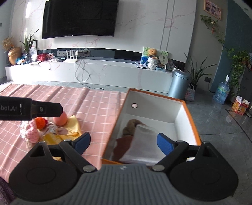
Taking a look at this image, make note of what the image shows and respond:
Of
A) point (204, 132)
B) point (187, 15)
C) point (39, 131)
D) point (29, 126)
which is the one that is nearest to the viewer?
point (29, 126)

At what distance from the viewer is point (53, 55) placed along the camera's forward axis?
1621mm

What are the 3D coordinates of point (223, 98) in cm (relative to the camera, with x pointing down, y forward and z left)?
(-15.4, 171.2, -195.0)

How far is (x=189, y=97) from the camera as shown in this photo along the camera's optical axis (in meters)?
1.57

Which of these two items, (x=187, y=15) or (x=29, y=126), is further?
(x=187, y=15)

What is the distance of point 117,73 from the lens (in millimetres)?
1561

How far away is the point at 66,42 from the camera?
1513 millimetres

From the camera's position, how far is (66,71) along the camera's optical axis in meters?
1.51

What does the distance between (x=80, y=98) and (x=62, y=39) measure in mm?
1615

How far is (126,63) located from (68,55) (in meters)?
0.93

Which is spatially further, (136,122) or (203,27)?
(203,27)

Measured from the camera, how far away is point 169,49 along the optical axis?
5.198 feet

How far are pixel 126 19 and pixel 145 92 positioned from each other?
1521 mm

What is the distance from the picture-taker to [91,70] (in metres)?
1.53

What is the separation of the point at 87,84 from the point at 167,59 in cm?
124.2

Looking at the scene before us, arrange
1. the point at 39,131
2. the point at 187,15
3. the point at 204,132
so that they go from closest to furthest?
1. the point at 39,131
2. the point at 204,132
3. the point at 187,15

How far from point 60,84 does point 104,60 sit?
0.76m

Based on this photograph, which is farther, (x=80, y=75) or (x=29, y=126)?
(x=80, y=75)

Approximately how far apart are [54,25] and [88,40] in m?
0.65

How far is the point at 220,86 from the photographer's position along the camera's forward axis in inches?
67.66

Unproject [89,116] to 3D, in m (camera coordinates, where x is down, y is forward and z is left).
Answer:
(0.038, 0.436, 0.134)

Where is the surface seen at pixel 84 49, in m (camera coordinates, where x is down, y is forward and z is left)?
(-0.866, 1.592, 0.621)

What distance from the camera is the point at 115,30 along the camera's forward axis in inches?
53.46
